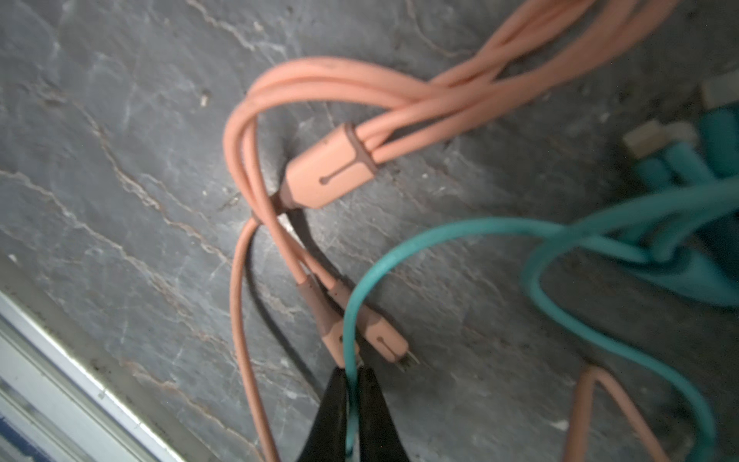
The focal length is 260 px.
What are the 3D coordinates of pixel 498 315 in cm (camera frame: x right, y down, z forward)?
(4.6, 2.5, 8.3)

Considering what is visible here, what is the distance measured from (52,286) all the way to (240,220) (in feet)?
0.284

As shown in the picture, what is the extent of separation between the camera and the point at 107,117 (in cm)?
8.2

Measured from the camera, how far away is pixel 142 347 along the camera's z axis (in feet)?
0.341

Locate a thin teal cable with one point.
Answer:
(440, 236)

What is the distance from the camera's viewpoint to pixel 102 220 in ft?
0.301

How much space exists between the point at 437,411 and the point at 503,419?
0.075 feet

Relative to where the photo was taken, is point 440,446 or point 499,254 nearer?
point 499,254

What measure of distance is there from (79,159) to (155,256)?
38 millimetres

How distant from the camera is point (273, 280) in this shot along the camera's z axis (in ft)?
0.292

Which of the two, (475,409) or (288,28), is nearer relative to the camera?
(288,28)

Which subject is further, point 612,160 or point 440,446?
point 440,446

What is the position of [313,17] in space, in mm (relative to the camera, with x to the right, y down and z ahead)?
(-11, -53, 69)

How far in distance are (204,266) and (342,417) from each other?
6.5cm

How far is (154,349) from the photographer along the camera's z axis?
103 mm

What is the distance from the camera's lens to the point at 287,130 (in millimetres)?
76

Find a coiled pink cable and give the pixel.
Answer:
(360, 96)

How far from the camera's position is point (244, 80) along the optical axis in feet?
0.244

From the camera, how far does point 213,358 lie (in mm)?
101
